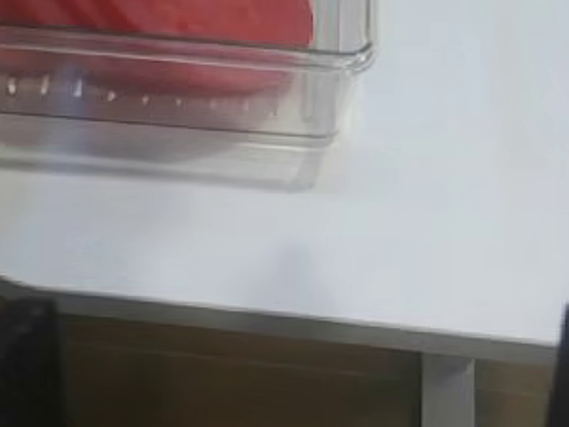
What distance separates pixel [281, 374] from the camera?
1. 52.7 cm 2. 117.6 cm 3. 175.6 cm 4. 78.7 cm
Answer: 2
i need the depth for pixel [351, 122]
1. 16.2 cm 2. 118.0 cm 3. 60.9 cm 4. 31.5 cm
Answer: 4
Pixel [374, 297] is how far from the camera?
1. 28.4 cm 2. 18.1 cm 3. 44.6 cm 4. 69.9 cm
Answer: 1
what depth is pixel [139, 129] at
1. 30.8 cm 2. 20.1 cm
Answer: 1
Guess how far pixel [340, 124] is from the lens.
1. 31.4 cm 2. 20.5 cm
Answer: 1
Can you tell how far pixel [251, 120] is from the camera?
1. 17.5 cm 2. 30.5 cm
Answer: 2
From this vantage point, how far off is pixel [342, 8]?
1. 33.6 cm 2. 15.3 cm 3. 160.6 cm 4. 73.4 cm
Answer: 1
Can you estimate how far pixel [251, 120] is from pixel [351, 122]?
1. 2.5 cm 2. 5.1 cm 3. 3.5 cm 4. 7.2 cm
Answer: 3
